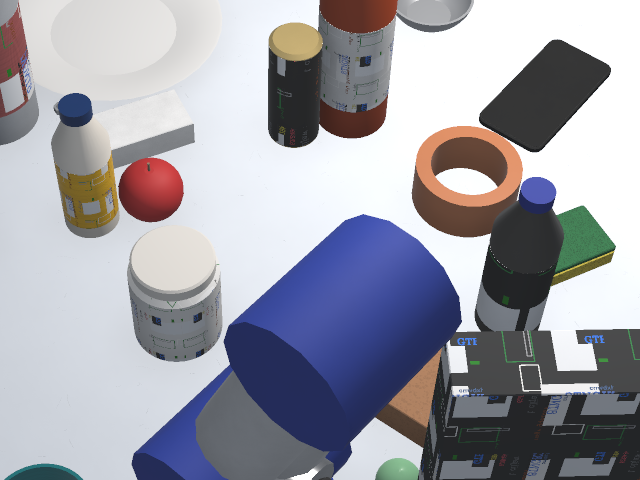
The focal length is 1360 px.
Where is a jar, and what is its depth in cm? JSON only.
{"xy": [175, 293], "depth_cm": 116.4}
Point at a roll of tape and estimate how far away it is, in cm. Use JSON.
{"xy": [467, 155], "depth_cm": 138.9}
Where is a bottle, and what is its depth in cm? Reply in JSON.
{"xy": [520, 261], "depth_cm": 117.3}
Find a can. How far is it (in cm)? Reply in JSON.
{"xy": [294, 84], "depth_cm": 133.6}
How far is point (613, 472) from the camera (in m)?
1.01
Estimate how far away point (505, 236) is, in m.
1.17
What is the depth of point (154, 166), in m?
1.32
